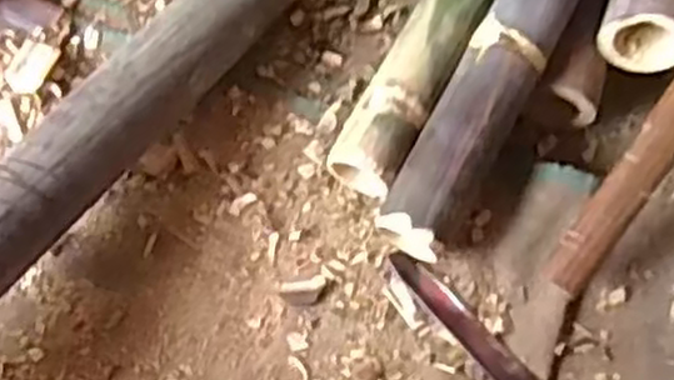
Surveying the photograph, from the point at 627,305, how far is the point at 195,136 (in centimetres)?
39.5

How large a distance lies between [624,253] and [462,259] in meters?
0.141

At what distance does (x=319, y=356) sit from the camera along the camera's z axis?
737 mm

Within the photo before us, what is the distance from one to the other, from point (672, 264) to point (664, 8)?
21.6 cm

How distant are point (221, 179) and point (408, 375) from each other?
0.229 m

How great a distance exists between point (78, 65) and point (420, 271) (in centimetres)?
35.7

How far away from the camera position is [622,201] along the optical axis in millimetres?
767

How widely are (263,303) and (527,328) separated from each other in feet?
0.715

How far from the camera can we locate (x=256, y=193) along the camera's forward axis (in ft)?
2.577

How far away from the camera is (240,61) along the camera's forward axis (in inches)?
32.61

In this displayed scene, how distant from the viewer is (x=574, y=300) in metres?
0.782

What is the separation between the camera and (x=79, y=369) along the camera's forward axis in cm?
70.3

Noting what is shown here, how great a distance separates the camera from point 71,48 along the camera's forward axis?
812mm

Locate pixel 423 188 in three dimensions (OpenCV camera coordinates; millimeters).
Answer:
(66, -1, 733)

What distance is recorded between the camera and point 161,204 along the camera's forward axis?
771 millimetres

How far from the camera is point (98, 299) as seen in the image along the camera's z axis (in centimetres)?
73.2

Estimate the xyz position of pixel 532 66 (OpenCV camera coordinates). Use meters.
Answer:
(0.157, -0.100, 0.772)

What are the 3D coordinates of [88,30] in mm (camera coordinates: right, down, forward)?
(-231, -148, 825)
